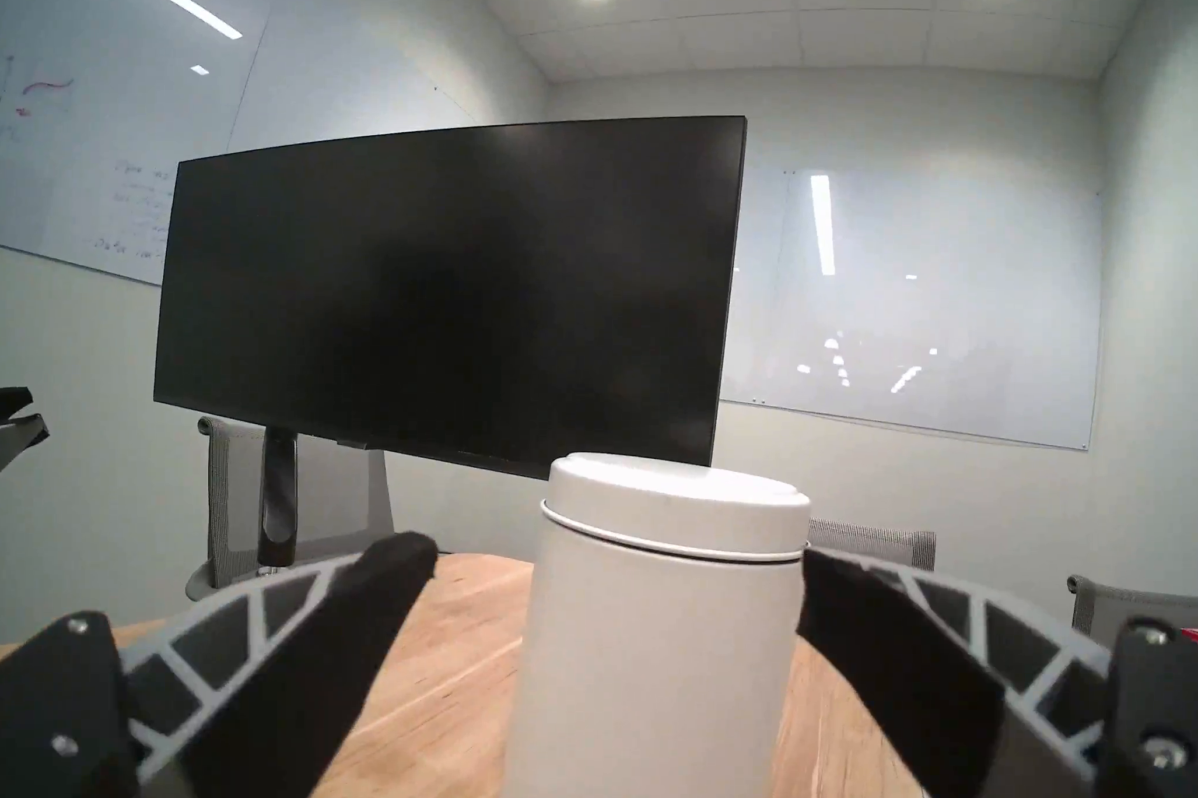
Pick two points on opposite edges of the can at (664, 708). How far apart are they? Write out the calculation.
Physical size ≈ 15.4 cm
Edge pixels: (516, 684), (779, 728)
Size in pixels = √((779 − 516)² + (728 − 684)²) = 267 px
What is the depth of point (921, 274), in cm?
258.5
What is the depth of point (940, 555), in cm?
244.5
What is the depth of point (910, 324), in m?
2.584
